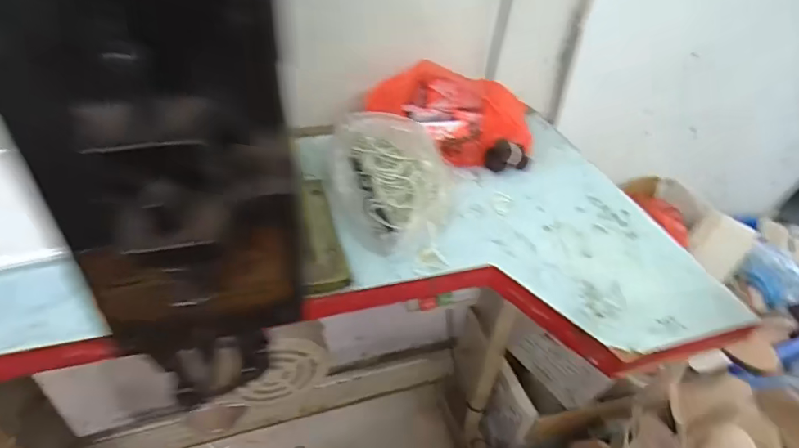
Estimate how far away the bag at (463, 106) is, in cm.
71.3
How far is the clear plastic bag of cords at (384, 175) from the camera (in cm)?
57.9
